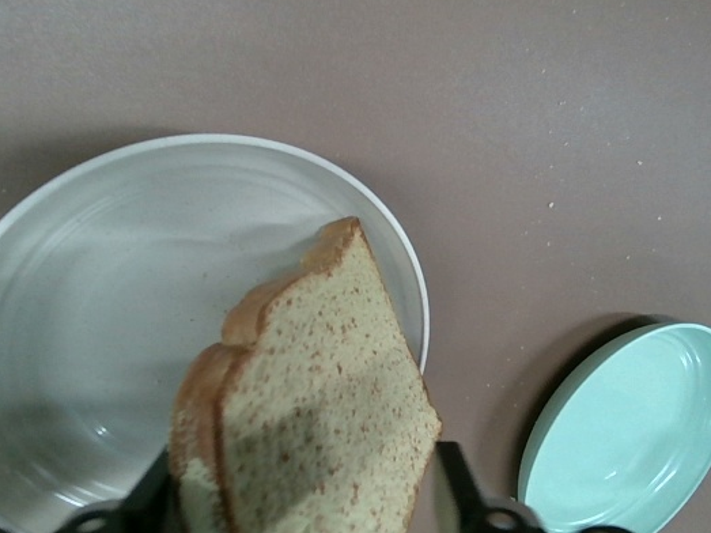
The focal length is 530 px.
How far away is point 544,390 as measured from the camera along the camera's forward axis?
0.352 metres

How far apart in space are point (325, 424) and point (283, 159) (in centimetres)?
12.1

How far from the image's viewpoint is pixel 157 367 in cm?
22.8

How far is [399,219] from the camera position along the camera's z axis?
26.4 cm

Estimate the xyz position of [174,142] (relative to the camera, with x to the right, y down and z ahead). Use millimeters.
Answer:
(-71, -49, 204)

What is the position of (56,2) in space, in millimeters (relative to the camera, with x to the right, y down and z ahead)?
(-105, -92, 180)

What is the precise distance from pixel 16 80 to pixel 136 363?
4.64 inches

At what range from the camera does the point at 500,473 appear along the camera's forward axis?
362 mm

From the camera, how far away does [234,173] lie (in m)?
0.217

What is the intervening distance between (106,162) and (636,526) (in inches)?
18.23

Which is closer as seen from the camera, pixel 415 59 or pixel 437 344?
pixel 415 59

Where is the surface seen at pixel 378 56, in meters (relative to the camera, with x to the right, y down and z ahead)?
(0.010, -0.093, 0.233)

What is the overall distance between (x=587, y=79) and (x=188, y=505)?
28.0 cm

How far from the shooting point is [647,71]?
0.300m

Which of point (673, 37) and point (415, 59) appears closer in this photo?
point (415, 59)

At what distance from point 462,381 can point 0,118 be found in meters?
0.264

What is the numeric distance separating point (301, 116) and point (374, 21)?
0.052 meters

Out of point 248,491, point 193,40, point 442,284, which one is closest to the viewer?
point 248,491

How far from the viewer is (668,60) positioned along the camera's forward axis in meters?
0.303

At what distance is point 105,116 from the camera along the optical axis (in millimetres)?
198

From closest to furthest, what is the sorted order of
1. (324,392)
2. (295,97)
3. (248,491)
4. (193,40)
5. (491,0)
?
(248,491) < (324,392) < (193,40) < (295,97) < (491,0)

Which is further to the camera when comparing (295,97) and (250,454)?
(295,97)

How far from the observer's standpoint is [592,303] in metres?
0.344
